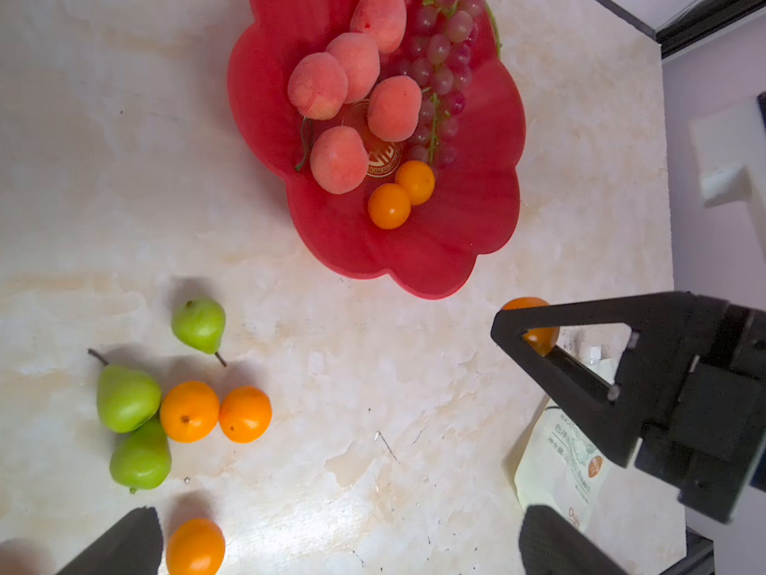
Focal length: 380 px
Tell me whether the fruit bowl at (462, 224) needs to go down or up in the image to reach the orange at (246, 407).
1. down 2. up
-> 1.
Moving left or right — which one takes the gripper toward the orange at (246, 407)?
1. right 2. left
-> 2.
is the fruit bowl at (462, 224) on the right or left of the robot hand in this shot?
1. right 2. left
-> 1.
